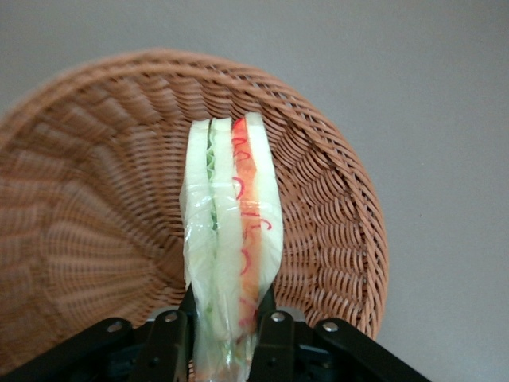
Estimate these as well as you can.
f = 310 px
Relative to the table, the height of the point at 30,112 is 6 cm.
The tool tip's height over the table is 10 cm.
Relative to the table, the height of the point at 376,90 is 0 cm.
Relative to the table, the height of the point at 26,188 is 3 cm.
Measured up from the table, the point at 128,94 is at 4 cm.
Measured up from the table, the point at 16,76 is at 0 cm.
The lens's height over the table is 26 cm.
